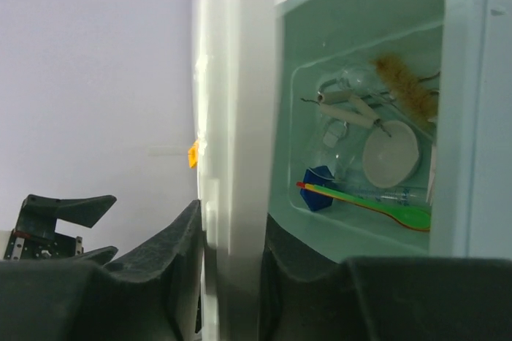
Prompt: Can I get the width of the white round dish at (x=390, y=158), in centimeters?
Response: The width across the white round dish at (x=390, y=158) works out to 6.9 centimeters.

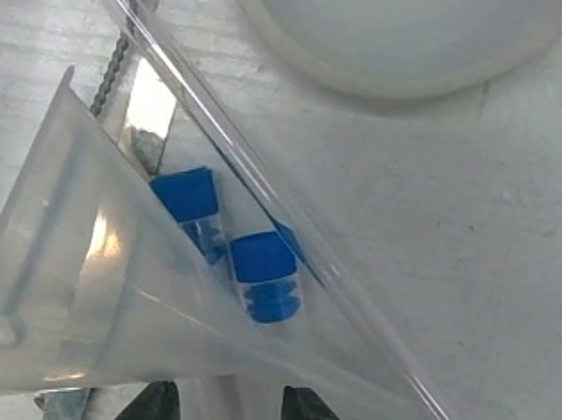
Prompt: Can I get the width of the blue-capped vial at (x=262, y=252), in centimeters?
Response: The width across the blue-capped vial at (x=262, y=252) works out to 1.2 centimeters.

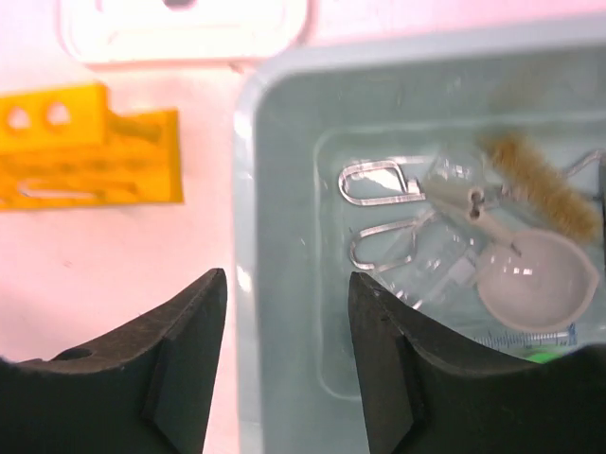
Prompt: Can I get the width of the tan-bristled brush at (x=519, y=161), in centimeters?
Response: The width across the tan-bristled brush at (x=519, y=161) works out to 2.6 centimeters.

